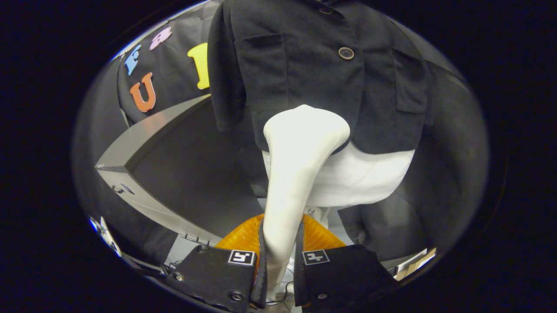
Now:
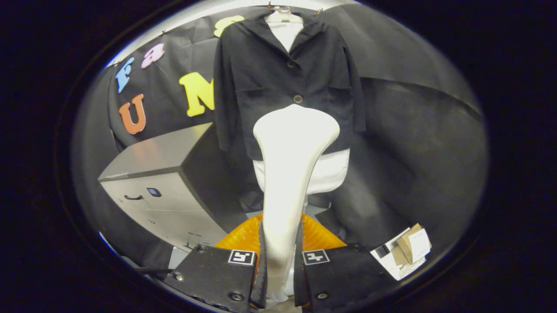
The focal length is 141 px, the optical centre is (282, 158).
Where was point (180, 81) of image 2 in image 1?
[189, 54]
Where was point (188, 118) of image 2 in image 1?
[199, 91]
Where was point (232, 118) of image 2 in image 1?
[236, 82]
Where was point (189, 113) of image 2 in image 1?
[200, 85]
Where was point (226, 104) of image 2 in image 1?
[227, 64]
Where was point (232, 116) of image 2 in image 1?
[235, 80]
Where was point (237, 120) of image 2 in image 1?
[244, 85]
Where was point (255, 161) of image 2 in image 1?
[264, 152]
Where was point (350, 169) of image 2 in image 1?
hidden
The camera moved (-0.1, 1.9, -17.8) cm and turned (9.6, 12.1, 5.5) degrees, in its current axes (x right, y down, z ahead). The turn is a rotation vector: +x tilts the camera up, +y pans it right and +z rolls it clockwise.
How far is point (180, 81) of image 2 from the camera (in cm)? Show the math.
Match in image 1: (189, 54)
Lens distortion: too large to triangulate
Depth by eye ≈ 50.9 cm
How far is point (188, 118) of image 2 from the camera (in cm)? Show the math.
Match in image 1: (199, 91)
Lens distortion: too large to triangulate
Depth by eye ≈ 66.5 cm
